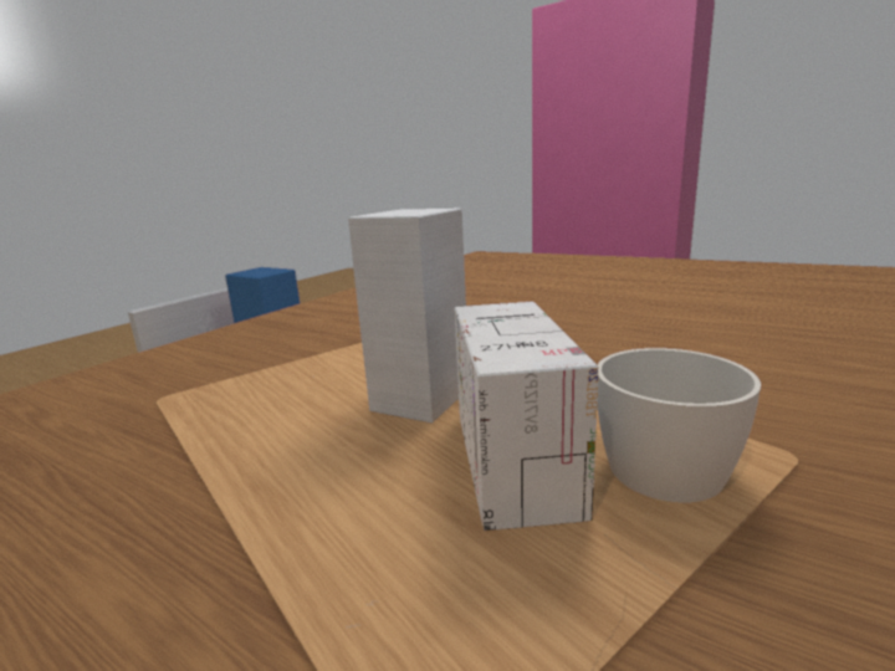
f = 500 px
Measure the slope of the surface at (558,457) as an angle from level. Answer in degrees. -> 90°
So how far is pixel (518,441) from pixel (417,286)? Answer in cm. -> 13 centimetres
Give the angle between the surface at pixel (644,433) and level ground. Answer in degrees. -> 85°
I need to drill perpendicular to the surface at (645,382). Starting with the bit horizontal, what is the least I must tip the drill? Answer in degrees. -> 6°
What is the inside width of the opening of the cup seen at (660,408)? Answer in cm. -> 7 centimetres
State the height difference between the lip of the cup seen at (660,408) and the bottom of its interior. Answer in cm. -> 5 centimetres
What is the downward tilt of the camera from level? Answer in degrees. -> 18°
